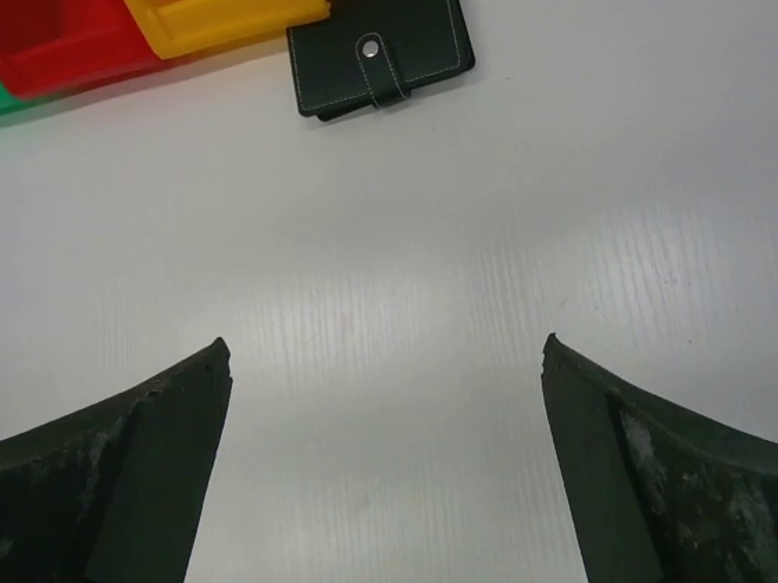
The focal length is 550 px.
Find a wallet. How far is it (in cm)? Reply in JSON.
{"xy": [395, 38], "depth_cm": 31.8}
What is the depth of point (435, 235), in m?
0.319
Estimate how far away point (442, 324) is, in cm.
31.1
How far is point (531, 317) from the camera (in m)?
0.299
